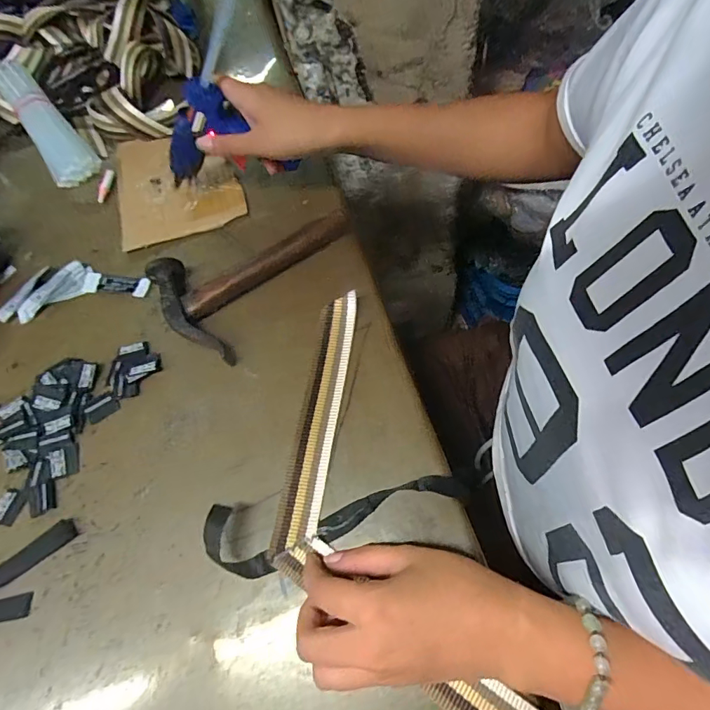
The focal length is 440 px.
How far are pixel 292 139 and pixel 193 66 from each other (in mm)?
343

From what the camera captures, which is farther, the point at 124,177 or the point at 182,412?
the point at 124,177

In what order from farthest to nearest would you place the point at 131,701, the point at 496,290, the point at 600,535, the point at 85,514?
the point at 496,290 → the point at 85,514 → the point at 131,701 → the point at 600,535

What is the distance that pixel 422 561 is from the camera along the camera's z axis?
0.266 metres

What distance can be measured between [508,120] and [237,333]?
311 mm

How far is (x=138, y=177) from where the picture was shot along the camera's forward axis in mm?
514

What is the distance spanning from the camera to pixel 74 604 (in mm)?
333

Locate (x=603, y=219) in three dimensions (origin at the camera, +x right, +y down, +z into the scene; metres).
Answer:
(0.123, -0.067, 0.202)

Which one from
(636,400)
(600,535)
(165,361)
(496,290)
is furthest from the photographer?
(496,290)

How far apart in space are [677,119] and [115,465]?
427mm

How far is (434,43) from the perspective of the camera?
46.8 centimetres

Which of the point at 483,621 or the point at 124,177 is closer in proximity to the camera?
the point at 483,621

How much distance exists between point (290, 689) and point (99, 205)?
1.601 ft

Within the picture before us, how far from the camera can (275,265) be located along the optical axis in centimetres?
41.5

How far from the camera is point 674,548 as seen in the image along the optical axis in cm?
16.8

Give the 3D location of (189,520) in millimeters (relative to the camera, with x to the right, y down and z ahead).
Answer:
(-119, 121, 345)

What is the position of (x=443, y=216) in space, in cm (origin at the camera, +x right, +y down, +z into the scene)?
(15.6, -24.1, 73.7)

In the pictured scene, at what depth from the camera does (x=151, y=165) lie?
1.674 feet

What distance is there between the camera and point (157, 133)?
52.1cm

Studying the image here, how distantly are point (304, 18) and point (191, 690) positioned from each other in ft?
1.935

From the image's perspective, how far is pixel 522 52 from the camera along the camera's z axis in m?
0.652

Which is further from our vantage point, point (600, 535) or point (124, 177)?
point (124, 177)

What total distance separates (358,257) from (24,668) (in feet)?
1.267
